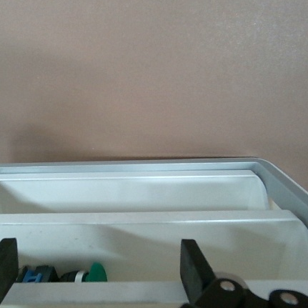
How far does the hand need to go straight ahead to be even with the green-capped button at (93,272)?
40 mm
